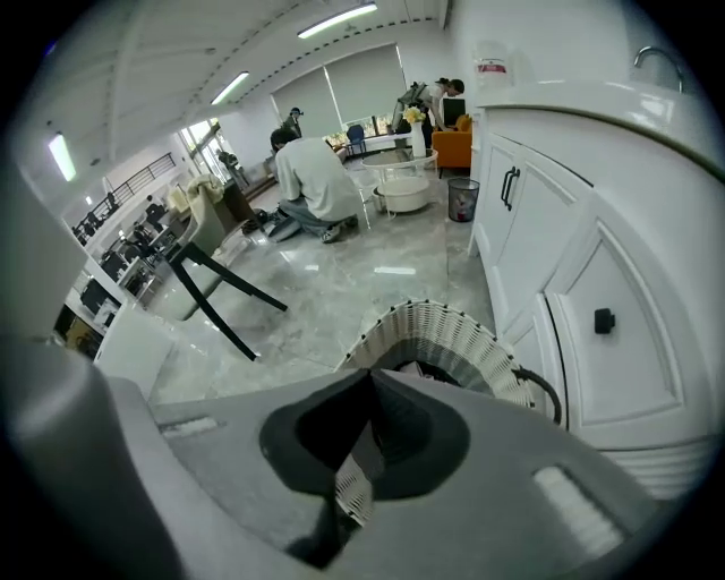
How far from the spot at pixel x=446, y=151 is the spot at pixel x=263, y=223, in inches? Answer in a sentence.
The direct distance between the spot at pixel x=263, y=223 and the spot at pixel x=446, y=151 works out to 102.3in.

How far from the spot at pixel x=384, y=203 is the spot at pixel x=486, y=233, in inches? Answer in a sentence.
The direct distance between the spot at pixel x=486, y=233 and the spot at pixel x=384, y=203 works out to 38.0in.

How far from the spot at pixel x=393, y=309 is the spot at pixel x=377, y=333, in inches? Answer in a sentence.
The direct distance between the spot at pixel x=377, y=333 and the spot at pixel x=393, y=309 works out to 2.4in.

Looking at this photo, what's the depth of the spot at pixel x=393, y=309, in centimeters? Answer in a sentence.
The range from the camera to the spot at pixel x=393, y=309 is 36.2cm.

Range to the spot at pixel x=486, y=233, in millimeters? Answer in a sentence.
The camera sees the spot at pixel x=486, y=233 at a depth of 637mm.

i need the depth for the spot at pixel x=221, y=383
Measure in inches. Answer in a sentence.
In camera coordinates, the spot at pixel x=221, y=383 has a depth of 29.8in.

